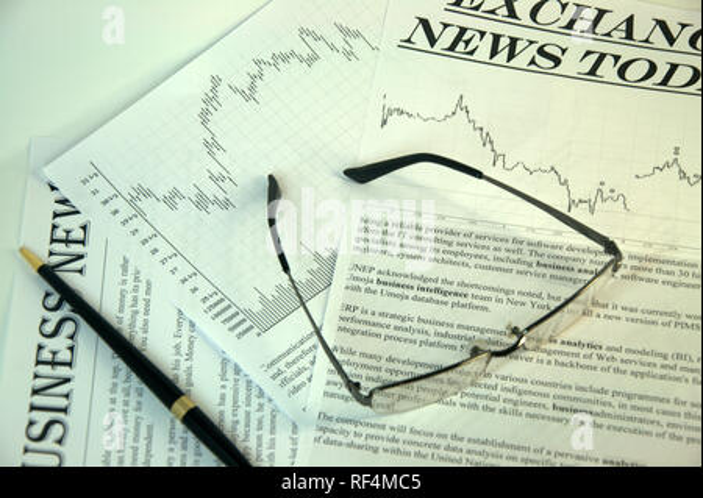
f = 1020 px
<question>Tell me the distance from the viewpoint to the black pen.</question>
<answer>418 millimetres</answer>
